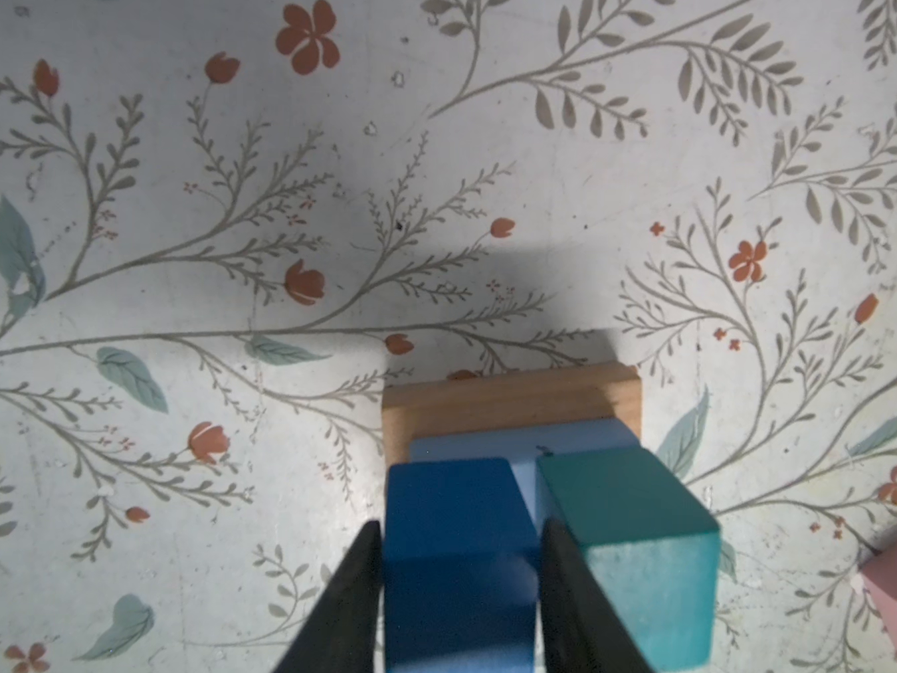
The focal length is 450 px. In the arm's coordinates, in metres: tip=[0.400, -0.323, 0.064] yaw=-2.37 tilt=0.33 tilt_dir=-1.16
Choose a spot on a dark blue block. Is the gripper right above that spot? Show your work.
Dark blue block: pixel (456, 555)
Going straight down, the gripper lands at: (456, 550)
Offset right in the picture ≈ -0.001 m
Offset up in the picture ≈ 0.008 m
Picture right, in the arm's axes = (cos(yaw), sin(yaw)) = (cos(-2.37), sin(-2.37)) = (-0.717, -0.697)
Picture up, in the arm's axes = (-sin(yaw), cos(yaw)) = (0.697, -0.717)
Move = offset right * picture right + offset up * picture up = -0.001 * (-0.717, -0.697) + 0.008 * (0.697, -0.717) = (0.006, -0.005) m
New position = tip + move = (0.400, -0.323) + (0.006, -0.005) = (0.406, -0.328) m
Length of the move = sqrt(0.006^2 + (-0.005)^2) = 0.008 m
Lined up (within 0.02 m)? 0.008 < 0.02, so yes
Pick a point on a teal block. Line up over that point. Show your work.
Teal block: pixel (629, 534)
Going straight down, the gripper lands at: (456, 550)
Offset right in the picture ≈ 0.033 m
Offset up in the picture ≈ 0.008 m
Picture right, in the arm's axes = (cos(yaw), sin(yaw)) = (cos(-2.37), sin(-2.37)) = (-0.717, -0.697)
Picture up, in the arm's axes = (-sin(yaw), cos(yaw)) = (0.697, -0.717)
Move = offset right * picture right + offset up * picture up = 0.033 * (-0.717, -0.697) + 0.008 * (0.697, -0.717) = (-0.018, -0.029) m
New position = tip + move = (0.400, -0.323) + (-0.018, -0.029) = (0.382, -0.352) m
Length of the move = sqrt((-0.018)^2 + (-0.029)^2) = 0.034 m
Already lined up (within 0.02 m)? 0.034 >= 0.02, so no
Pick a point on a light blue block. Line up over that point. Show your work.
Light blue block: pixel (511, 444)
Going straight down, the gripper lands at: (456, 550)
Offset right in the picture ≈ 0.018 m
Offset up in the picture ≈ 0.009 m
Picture right, in the arm's axes = (cos(yaw), sin(yaw)) = (cos(-2.37), sin(-2.37)) = (-0.717, -0.697)
Picture up, in the arm's axes = (-sin(yaw), cos(yaw)) = (0.697, -0.717)
Move = offset right * picture right + offset up * picture up = 0.018 * (-0.717, -0.697) + 0.009 * (0.697, -0.717) = (-0.007, -0.019) m
New position = tip + move = (0.400, -0.323) + (-0.007, -0.019) = (0.393, -0.342) m
Length of the move = sqrt((-0.007)^2 + (-0.019)^2) = 0.02025 m
Already lined up (within 0.02 m)? 0.02025 >= 0.02, so no
